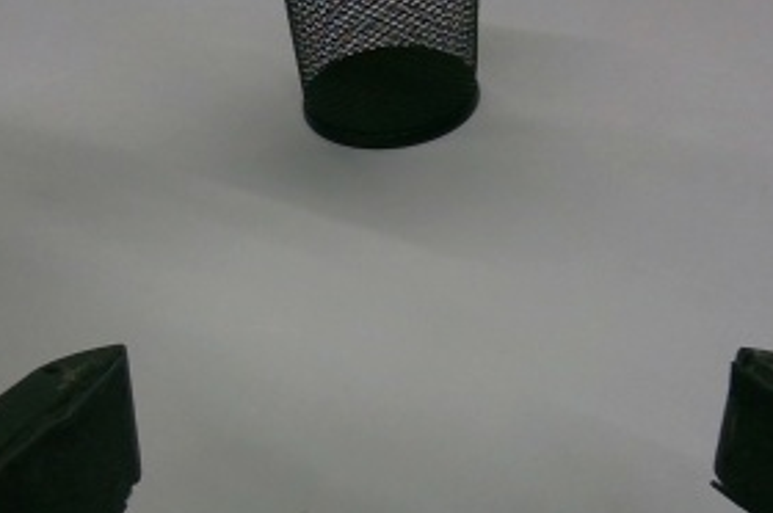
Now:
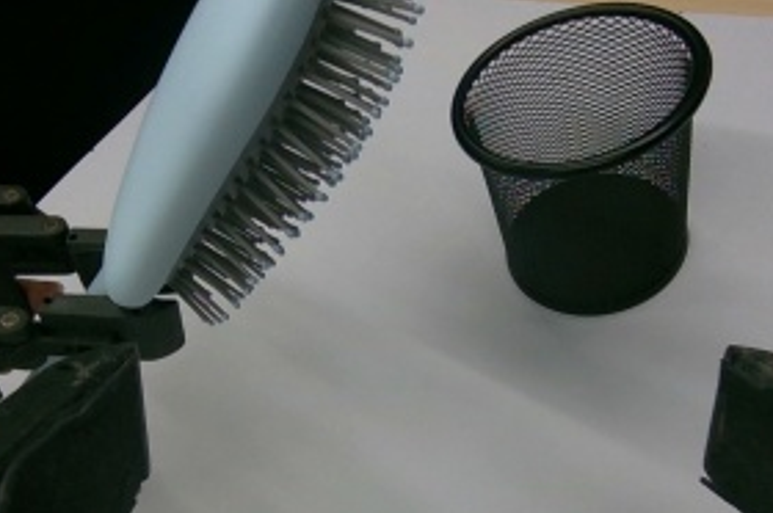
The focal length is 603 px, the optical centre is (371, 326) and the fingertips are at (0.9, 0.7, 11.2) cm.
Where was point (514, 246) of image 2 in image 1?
[313, 82]
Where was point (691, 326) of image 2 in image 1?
[491, 165]
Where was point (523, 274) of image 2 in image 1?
[317, 107]
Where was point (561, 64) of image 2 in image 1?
out of view
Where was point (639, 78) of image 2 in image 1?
out of view
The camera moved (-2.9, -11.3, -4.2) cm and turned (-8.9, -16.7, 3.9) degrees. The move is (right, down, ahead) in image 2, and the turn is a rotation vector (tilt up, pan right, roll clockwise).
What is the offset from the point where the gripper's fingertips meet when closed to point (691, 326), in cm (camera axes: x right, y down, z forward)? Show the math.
Same point in image 1: (491, 165)
Lens distortion: small
Corrected for the turn = (491, 165) rotated by (8.9, 16.7, -3.9) degrees = (688, 18)
Shift in y = 18 - 326 = -308 px
Pixels from centre = 18 - 326 = -308 px
Depth = (focal length * move down - pixels from centre * move ahead) / shift = (603 * (-11.3) - (-308) * (-4.2)) / (-308) = (-6813.9 - 1293.6) / (-308) = -8107.5 / (-308) = 26.3 cm
Right of the camera = (x - centre x) * depth / focal length = (691 - 371) * 26.3 / 603 = 14.0 cm
Down from the camera = (y - centre y) * depth / focal length = (326 - 326) * 26.3 / 603 = 0.0 cm
Offset = (right, down, depth) - fingertips = (14.0, 0.0, 26.3) - (0.9, 0.7, 11.2) = (13.1, -0.7, 15.1) cm
Is that point where the fingertips would close? no
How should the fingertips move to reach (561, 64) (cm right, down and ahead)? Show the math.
Same point in image 1: out of view, so can't triangulate
Depth by eye ~ 25.5 cm
Right of the camera = (x - centre x) * depth / focal length = (561 - 371) * 25.5 / 603 = 8.0 cm
Down from the camera = (y - centre y) * depth / focal length = (64 - 326) * 25.5 / 603 = -11.1 cm
Offset = (right, down, depth) - fingertips = (8.0, -11.1, 25.5) - (0.9, 0.7, 11.2) = (7.1, -11.8, 14.3) cm
Is that point where the fingertips would close? no
